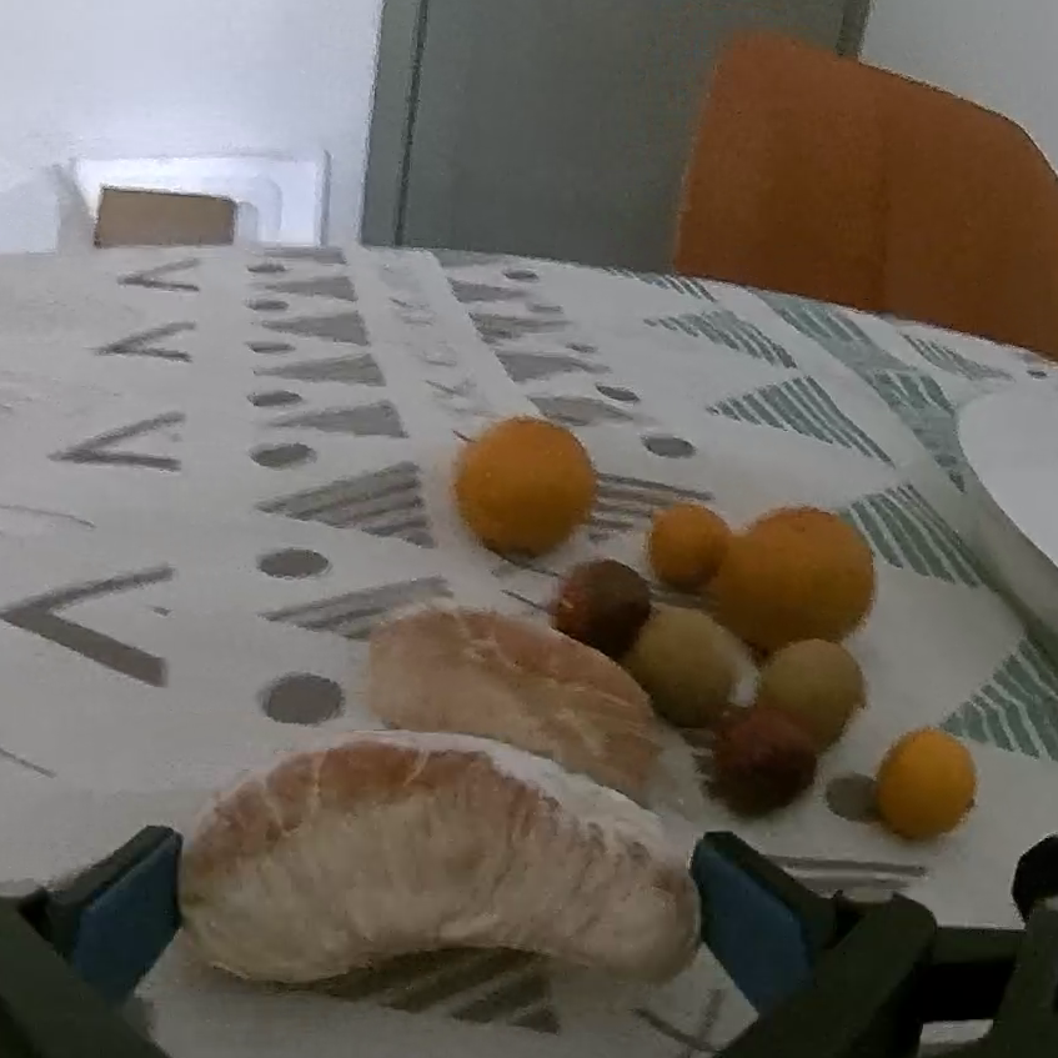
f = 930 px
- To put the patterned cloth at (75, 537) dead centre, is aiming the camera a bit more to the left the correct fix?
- Yes.
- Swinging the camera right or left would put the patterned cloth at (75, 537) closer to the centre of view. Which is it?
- Left.
